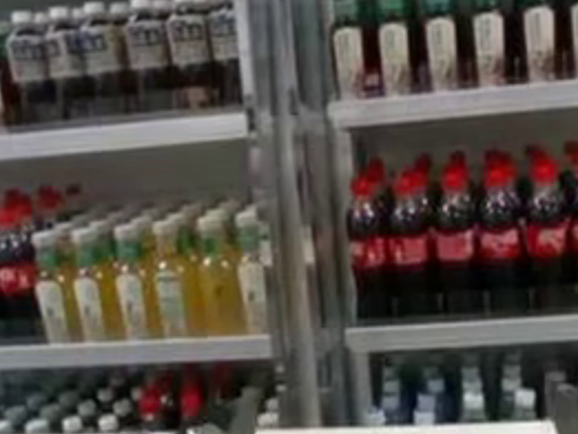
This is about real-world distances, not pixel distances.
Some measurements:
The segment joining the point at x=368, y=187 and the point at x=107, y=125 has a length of 0.44 m.
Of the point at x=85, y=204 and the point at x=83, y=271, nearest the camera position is the point at x=83, y=271.
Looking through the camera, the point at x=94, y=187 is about 1.59 m away.
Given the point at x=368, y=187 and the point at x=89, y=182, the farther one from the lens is the point at x=89, y=182.
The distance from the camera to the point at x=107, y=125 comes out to 1.24 m.
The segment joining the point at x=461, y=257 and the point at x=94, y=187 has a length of 0.82 m.
